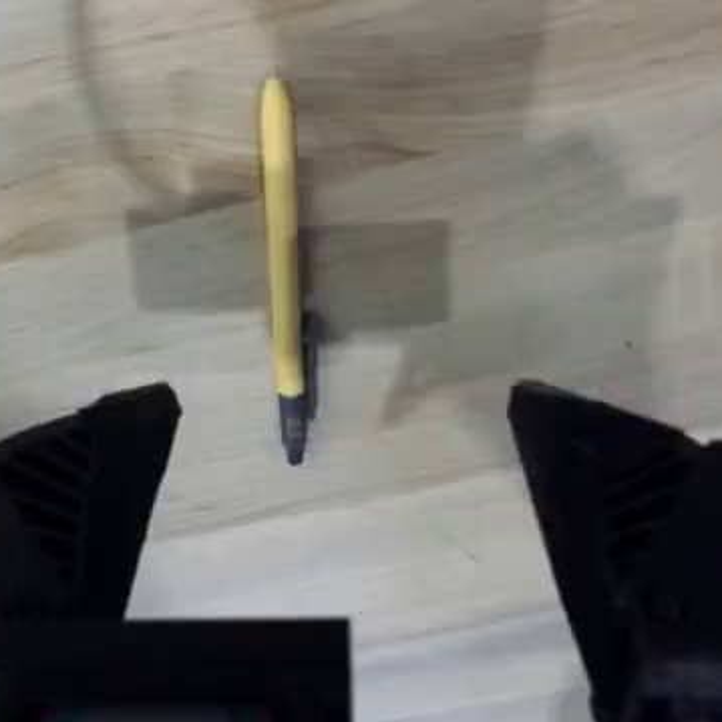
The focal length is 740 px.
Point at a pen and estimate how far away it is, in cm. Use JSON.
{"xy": [280, 264], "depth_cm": 25.3}
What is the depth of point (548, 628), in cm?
35.1
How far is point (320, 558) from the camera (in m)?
0.326
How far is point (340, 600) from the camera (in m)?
0.339
